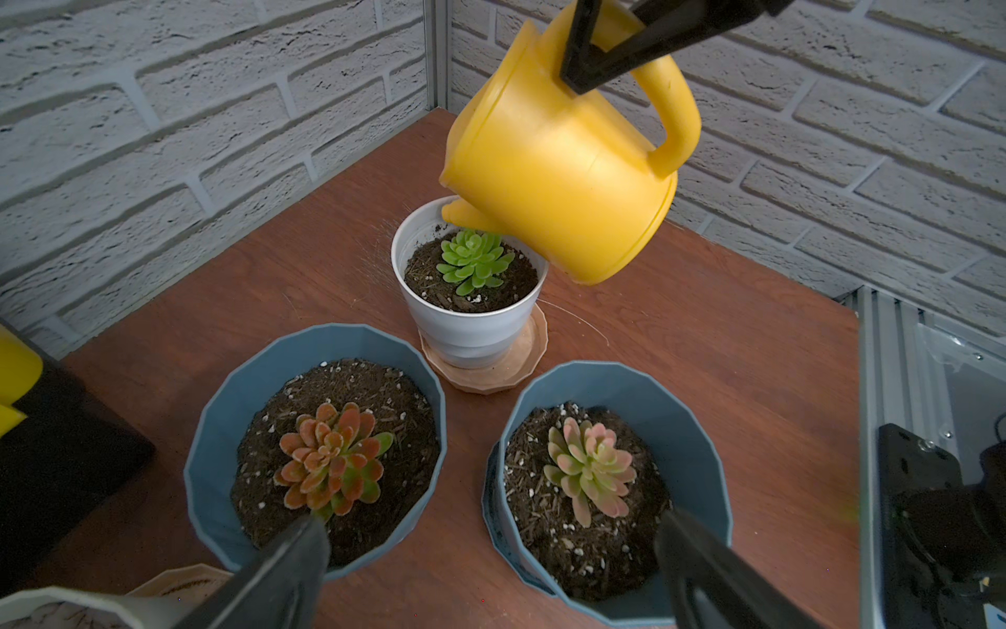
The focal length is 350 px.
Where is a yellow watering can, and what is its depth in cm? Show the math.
Location: (556, 180)
Opposite edges: (479, 91), (670, 205)
Span in pixels = √((670 - 479)² + (205 - 91)²) = 222 px
Physical span ≈ 12.6 cm
Depth = focal length · physical span / span in pixels = 350 · 12.6 / 222 = 19.9 cm
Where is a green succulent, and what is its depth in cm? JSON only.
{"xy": [472, 260], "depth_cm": 30.9}
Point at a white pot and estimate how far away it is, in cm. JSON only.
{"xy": [468, 321], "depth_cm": 27.1}
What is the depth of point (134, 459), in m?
0.28
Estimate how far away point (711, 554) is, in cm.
7.4
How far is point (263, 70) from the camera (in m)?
0.40
